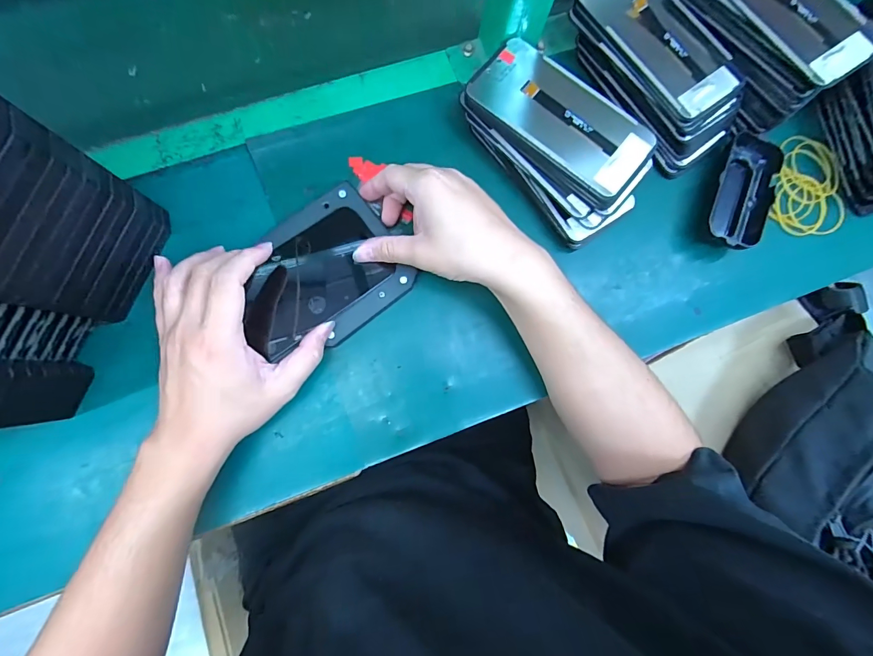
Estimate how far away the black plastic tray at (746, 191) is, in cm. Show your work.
Edge pixels: (763, 140), (727, 246)
Physical span ≈ 10.7 cm
Span in the image = √((763 - 727)² + (246 - 140)²) = 112 px
Focal length ≈ 400 px
Distance from the camera = focal length × physical span / span in the image = 400 × 10.7 / 112 = 38.2 cm
